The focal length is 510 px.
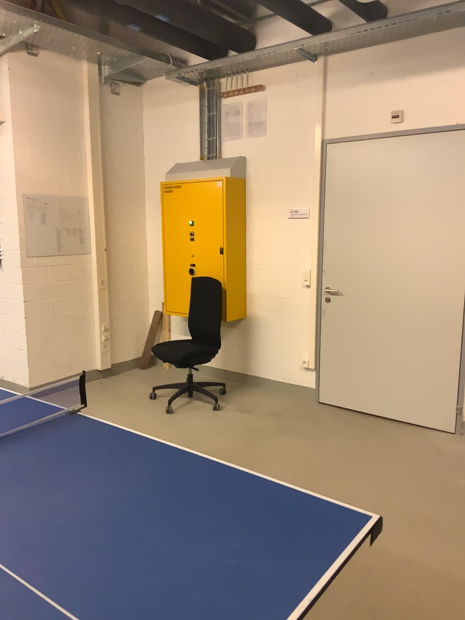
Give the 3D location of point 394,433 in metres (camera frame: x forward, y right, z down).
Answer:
(3.86, 1.23, 0.98)

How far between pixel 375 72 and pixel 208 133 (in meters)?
1.65

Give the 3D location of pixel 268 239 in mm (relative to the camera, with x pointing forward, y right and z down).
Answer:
(4664, 338, -575)

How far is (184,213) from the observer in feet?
15.9

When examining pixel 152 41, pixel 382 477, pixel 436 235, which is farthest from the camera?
pixel 152 41

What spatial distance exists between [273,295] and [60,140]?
2389 mm

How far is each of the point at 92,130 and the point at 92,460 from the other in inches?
154

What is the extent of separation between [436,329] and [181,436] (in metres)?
2.06

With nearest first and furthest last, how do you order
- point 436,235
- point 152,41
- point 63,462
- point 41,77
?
point 63,462 → point 436,235 → point 152,41 → point 41,77

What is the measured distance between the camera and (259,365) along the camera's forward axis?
4.94m

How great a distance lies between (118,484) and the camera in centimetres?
160

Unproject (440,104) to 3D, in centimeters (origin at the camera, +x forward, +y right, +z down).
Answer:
(364, 148, -141)

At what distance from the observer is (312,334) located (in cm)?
449

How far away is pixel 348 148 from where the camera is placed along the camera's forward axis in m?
4.09

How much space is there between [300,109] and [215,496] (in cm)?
359

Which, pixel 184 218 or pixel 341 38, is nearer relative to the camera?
pixel 341 38

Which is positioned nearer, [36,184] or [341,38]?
[341,38]

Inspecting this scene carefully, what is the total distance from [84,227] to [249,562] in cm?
418

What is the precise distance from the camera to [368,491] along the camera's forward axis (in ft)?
9.86

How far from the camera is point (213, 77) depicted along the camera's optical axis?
4.77 m

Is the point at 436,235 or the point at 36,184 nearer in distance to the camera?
the point at 436,235

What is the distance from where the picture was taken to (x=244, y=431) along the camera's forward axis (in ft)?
12.8

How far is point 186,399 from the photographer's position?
14.9 feet
